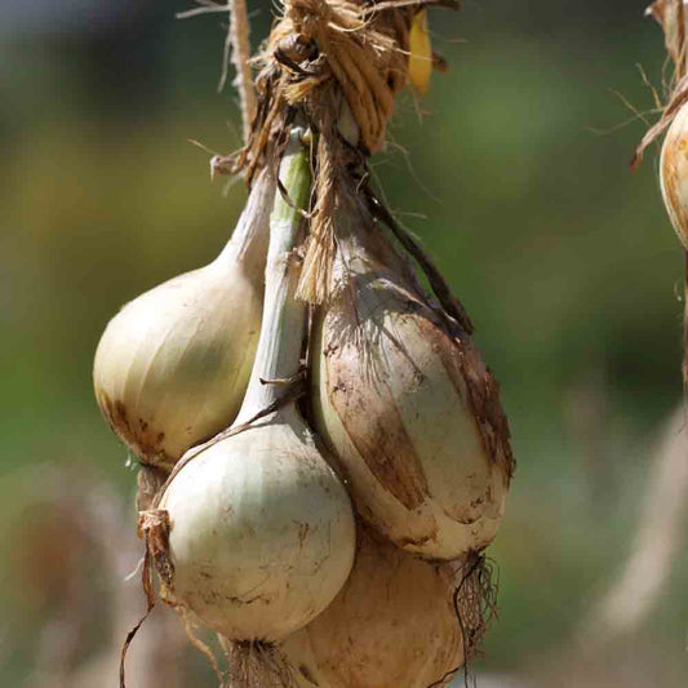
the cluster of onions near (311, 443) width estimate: 5.2 inches
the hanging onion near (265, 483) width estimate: 2.3 inches
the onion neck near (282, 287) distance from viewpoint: 27.8 inches
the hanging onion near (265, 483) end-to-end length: 7.5 inches
